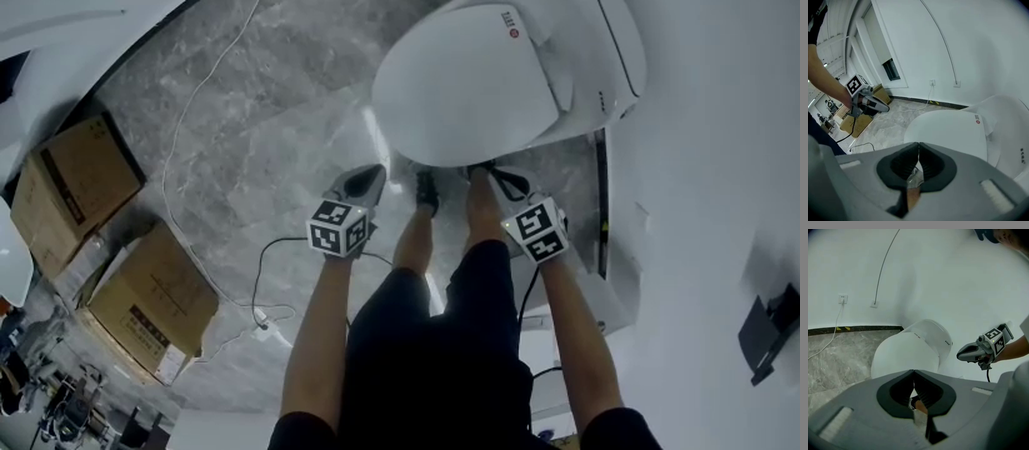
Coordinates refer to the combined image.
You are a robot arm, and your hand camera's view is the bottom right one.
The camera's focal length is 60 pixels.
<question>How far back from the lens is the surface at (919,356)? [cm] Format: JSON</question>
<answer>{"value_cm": 41.9}</answer>
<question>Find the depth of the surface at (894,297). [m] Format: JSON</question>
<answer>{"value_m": 0.700}</answer>
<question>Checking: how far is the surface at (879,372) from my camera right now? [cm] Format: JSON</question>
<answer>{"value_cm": 22.3}</answer>
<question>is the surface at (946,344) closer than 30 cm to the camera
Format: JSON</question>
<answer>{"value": false}</answer>
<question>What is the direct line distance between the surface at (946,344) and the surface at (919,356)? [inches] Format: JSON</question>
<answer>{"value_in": 10.5}</answer>
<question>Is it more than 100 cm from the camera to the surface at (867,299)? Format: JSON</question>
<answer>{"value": false}</answer>
